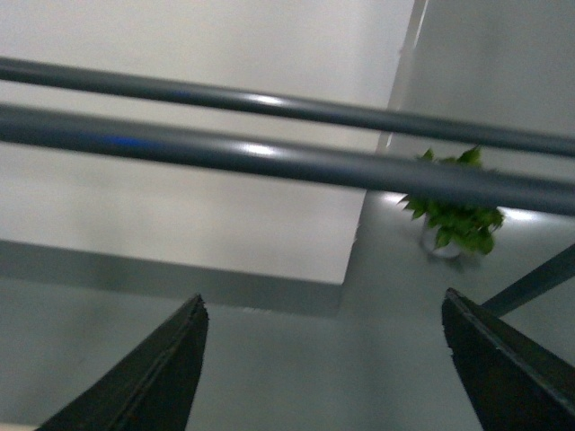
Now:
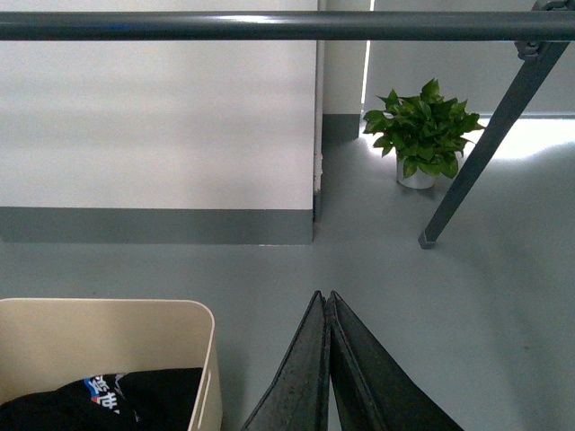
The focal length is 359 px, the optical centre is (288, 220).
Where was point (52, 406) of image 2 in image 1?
out of view
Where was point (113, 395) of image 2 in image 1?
out of view
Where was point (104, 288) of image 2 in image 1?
[95, 354]
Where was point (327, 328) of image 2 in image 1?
on the gripper
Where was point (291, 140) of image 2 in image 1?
[333, 210]
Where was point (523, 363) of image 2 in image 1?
out of view
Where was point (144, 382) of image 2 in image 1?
out of view
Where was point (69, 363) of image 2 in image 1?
out of view
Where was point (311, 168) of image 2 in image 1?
[349, 241]
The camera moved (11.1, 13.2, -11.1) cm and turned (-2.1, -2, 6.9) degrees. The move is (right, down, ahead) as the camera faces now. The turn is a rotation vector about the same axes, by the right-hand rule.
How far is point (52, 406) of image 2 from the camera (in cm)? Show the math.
Match in image 1: out of view, so can't triangulate
Depth ~ 55.6 cm
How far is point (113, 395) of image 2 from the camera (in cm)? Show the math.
Match in image 1: out of view, so can't triangulate
Depth ~ 58.0 cm
